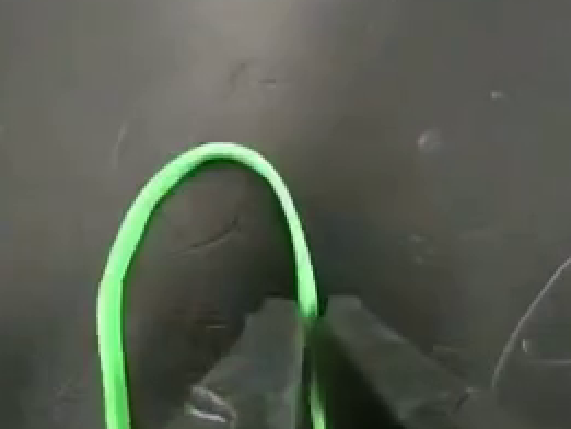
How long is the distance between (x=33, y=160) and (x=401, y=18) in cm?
6.0

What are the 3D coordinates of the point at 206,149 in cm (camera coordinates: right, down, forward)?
(-1.2, -1.0, 10.7)

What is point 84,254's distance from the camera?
10.7 cm

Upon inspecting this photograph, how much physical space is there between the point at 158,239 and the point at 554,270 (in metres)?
0.060

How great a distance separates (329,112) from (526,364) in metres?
0.048

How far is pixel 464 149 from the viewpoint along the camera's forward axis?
10.9 cm

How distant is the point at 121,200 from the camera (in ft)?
0.353

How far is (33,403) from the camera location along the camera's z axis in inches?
4.17

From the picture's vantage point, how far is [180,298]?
106 mm

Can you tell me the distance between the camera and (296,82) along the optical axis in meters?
0.109

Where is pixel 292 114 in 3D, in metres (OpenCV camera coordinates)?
(0.001, -0.015, 0.109)

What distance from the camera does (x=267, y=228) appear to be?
10.7 centimetres

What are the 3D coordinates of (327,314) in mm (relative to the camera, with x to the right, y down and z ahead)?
(6, 14, 100)

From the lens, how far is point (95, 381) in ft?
0.349

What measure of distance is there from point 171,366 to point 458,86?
0.061 meters

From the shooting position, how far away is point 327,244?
10.8cm

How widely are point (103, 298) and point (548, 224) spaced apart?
6.8 centimetres
